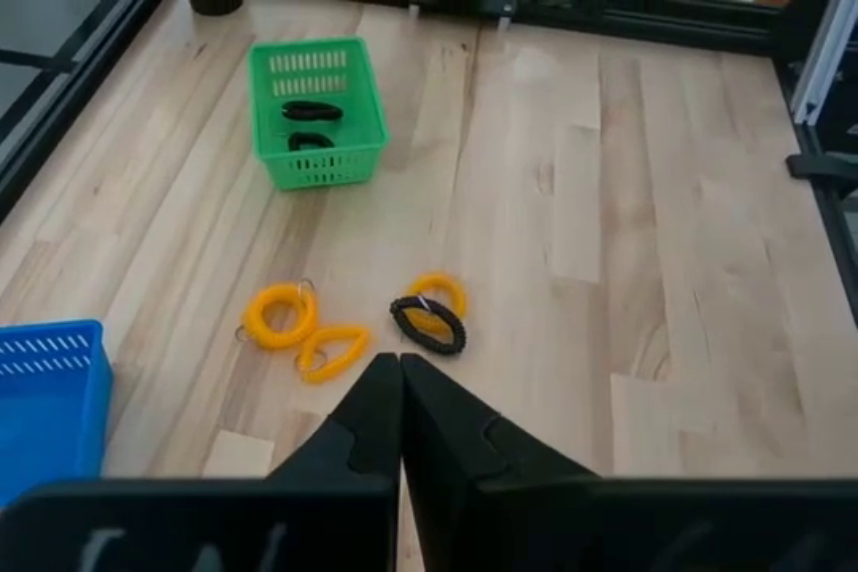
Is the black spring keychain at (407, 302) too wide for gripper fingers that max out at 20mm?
Yes.
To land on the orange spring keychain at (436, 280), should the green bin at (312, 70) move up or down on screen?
Down.
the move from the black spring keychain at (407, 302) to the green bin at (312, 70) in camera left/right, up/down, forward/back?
84mm left, 232mm up, 122mm forward.
